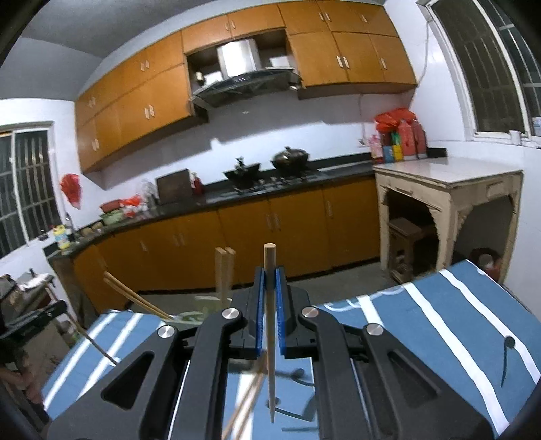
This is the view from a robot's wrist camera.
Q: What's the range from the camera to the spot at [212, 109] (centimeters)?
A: Around 179.1 centimeters.
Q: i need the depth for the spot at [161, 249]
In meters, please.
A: Around 1.596 meters.
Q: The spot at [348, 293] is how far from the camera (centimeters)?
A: Around 131.1 centimeters.
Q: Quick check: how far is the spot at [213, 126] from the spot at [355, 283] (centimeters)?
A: Around 186.6 centimeters.
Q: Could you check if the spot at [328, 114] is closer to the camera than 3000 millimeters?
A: Yes.
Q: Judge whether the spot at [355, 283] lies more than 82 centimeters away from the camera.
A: Yes.
